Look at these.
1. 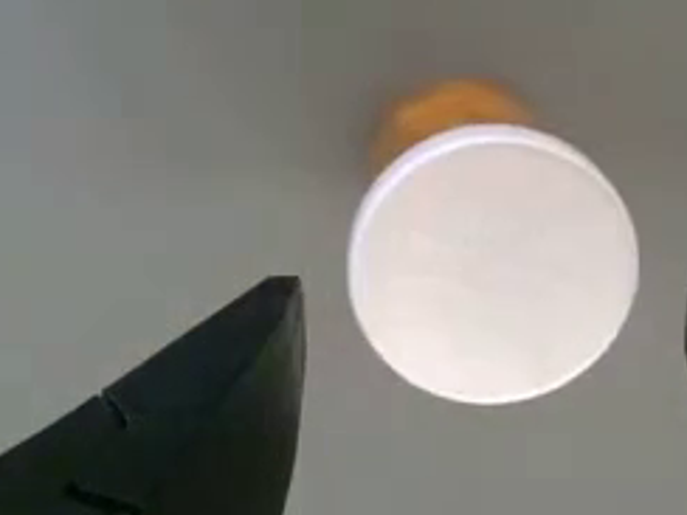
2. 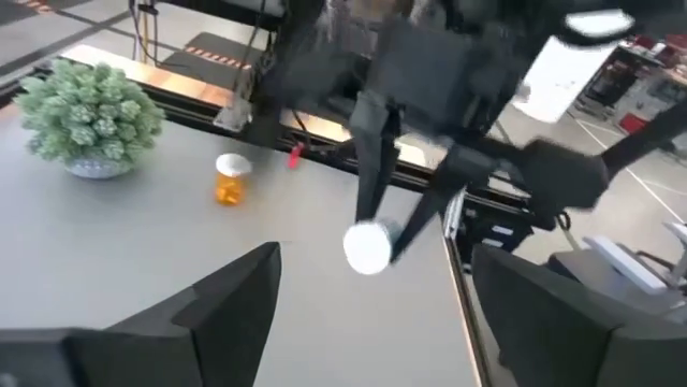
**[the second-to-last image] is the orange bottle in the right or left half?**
Right

